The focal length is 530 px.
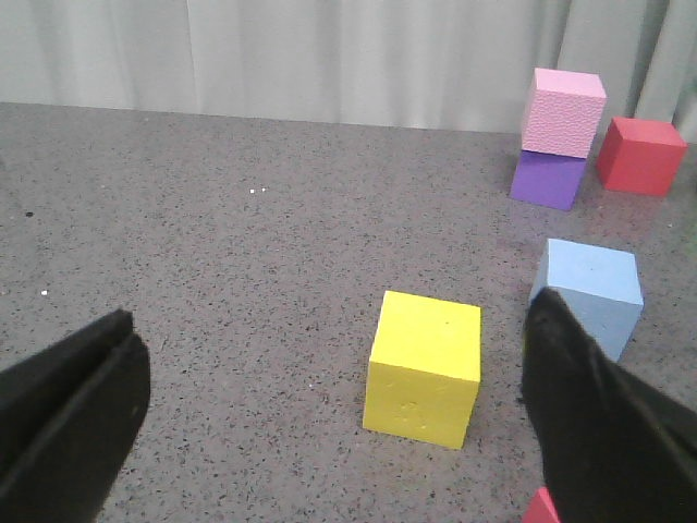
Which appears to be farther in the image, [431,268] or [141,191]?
[141,191]

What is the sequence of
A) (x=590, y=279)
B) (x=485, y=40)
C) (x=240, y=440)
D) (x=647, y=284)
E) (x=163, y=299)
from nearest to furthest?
(x=240, y=440)
(x=590, y=279)
(x=163, y=299)
(x=647, y=284)
(x=485, y=40)

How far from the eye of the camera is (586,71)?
63.6 centimetres

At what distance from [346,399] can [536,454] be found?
118 millimetres

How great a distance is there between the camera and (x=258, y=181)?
0.57 m

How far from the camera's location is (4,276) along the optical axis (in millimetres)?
428

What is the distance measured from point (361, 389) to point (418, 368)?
0.250 ft

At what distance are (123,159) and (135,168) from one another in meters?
0.03

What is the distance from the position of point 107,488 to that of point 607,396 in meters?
0.08

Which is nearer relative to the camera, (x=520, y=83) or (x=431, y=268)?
(x=431, y=268)

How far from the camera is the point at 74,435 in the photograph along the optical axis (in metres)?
0.07

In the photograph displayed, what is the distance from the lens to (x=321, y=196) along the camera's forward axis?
54.5 centimetres

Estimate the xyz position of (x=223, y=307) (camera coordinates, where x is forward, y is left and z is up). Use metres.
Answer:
(0.409, 0.096, -0.054)

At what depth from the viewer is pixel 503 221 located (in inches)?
20.54

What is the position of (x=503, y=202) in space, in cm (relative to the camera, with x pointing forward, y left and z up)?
(55.2, -15.9, 3.6)

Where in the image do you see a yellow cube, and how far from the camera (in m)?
(426,368), 0.288 m

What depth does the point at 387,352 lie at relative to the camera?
296 mm

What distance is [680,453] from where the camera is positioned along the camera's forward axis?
64 millimetres
